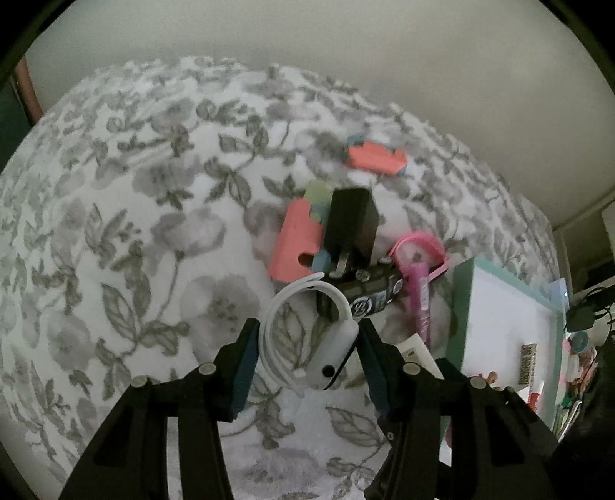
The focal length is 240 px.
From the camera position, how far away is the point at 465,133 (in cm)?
32.6

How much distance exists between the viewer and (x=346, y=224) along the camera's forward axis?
165 mm

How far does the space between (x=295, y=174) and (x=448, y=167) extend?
22.8 cm

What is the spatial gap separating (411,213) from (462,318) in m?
0.118

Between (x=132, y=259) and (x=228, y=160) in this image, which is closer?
(x=132, y=259)

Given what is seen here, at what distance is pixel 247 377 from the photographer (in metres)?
0.094

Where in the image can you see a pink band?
[421,242]

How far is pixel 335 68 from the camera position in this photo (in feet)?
1.006

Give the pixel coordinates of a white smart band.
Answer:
(308,339)

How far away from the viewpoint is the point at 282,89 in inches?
10.50

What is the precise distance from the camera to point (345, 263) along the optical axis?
0.547ft

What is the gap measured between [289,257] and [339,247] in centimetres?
3.7

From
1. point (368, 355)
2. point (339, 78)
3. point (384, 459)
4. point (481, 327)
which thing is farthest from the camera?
point (339, 78)

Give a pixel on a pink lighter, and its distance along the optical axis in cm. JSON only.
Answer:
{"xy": [419, 300], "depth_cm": 17.3}

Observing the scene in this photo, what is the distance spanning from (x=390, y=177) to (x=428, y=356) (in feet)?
0.616

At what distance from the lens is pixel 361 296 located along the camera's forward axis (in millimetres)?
153

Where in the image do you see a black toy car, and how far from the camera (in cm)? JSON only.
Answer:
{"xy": [369, 294], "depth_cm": 15.5}

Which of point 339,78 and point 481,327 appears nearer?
point 481,327

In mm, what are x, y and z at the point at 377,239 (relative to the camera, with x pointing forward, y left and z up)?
(209, -65, 23)

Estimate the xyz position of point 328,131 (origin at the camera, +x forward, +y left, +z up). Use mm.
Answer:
(247, -25, 157)

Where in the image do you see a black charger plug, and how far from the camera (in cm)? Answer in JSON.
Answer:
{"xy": [352, 227], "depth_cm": 16.2}

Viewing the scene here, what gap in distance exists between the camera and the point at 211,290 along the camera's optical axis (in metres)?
0.168
